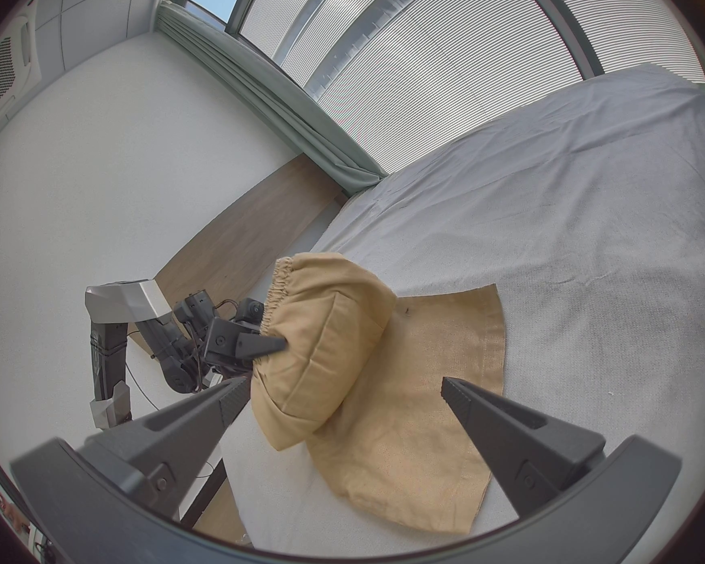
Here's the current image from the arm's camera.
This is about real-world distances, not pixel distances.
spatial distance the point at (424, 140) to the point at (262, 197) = 38.7 in
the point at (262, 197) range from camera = 43.1 in
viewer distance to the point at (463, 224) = 14.1 in
